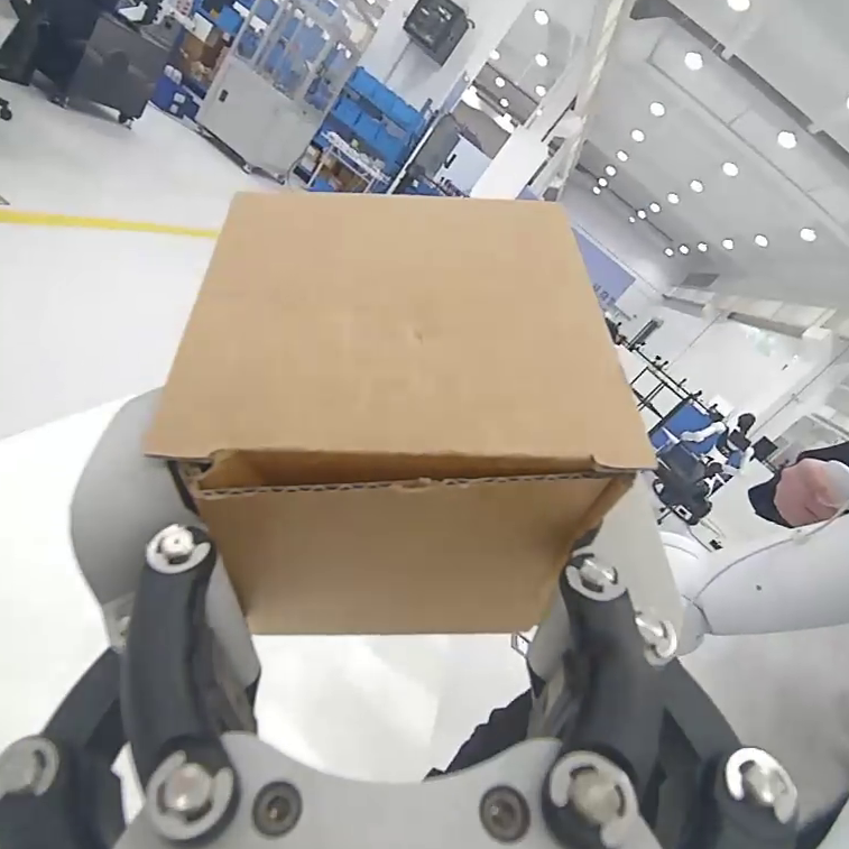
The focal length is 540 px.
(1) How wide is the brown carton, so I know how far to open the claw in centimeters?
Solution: about 8.5 cm
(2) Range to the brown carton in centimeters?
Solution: about 10.0 cm
